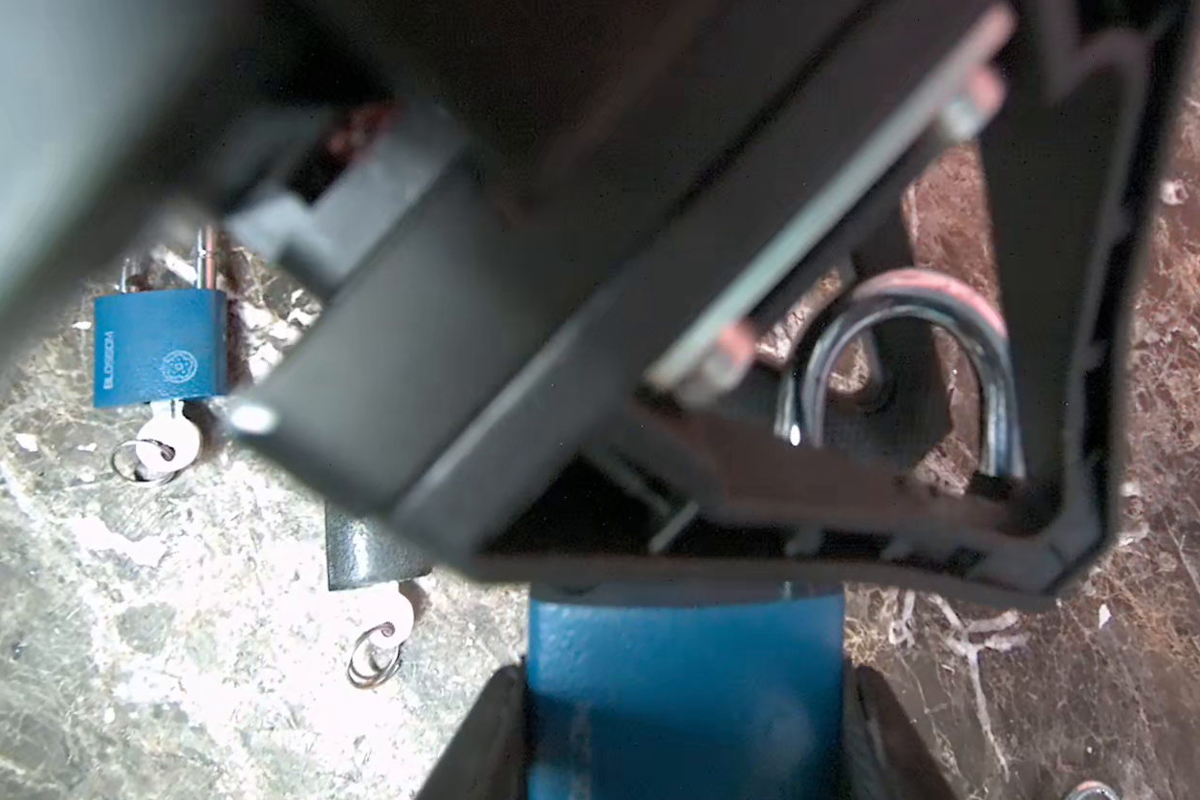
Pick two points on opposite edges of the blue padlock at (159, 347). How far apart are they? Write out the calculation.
True size ~ 3.4 cm
Opposite edges: (157, 291), (162, 400)
Size in the image = sqrt((162 - 157)**2 + (400 - 291)**2) = 109 px
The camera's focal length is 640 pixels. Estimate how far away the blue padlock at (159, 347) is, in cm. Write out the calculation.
Depth = focal length * true size / size in the image = 640 * 3.4 / 109 = 20.0 cm
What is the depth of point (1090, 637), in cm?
25.8
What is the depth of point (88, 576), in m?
0.21
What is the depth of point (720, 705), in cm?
8.3
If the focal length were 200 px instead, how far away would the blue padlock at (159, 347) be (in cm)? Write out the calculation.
Depth = focal length * true size / size in the image = 200 * 3.4 / 109 = 6.2 cm
